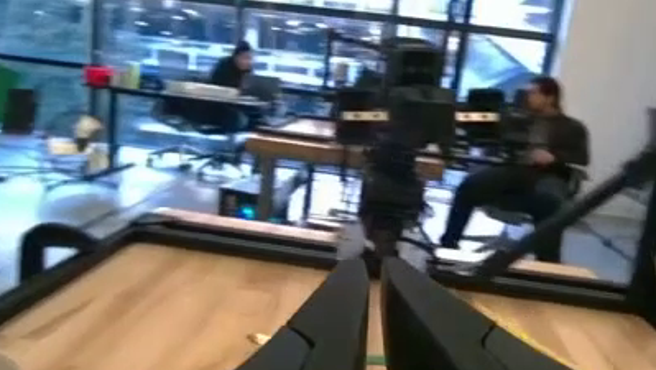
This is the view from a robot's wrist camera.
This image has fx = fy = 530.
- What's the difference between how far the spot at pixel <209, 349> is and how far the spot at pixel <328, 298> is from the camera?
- ~43.6 centimeters
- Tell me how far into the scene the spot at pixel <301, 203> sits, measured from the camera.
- ~278.9 centimeters
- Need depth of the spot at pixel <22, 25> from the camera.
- ~461.0 centimeters
